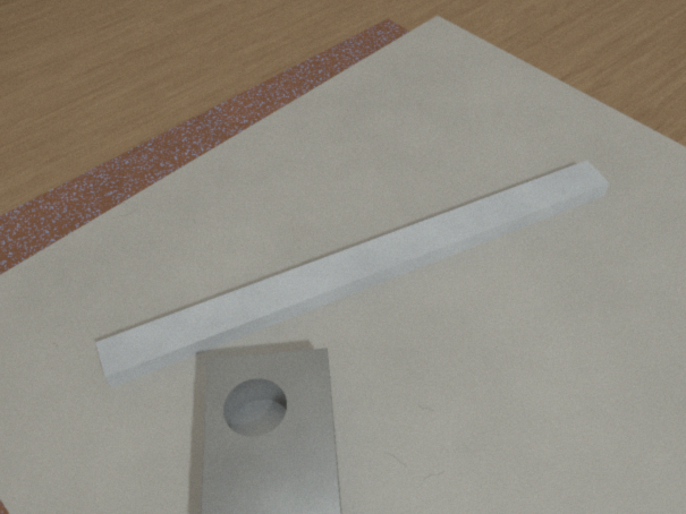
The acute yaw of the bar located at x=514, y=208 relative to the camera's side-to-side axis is 24 deg.
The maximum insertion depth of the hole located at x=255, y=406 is 1.9 centimeters.
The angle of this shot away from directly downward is 39 deg.
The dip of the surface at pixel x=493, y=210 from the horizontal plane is 0 deg.
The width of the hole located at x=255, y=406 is 2.7 centimeters.
